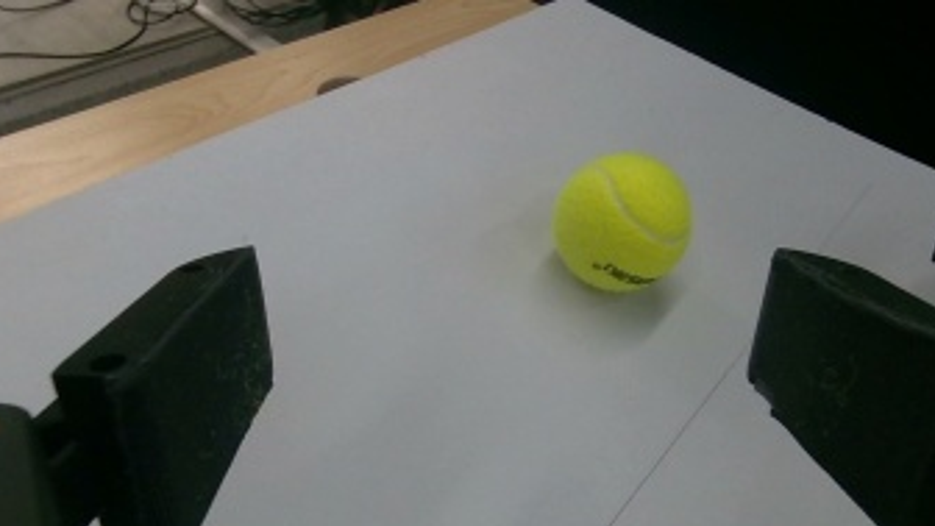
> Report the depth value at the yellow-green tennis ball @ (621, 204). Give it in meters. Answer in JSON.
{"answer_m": 0.264}
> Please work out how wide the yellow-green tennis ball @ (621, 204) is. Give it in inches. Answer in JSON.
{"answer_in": 2.4}
